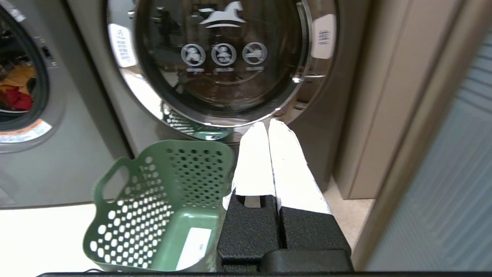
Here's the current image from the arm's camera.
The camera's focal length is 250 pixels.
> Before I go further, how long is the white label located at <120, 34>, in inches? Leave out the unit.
3.7
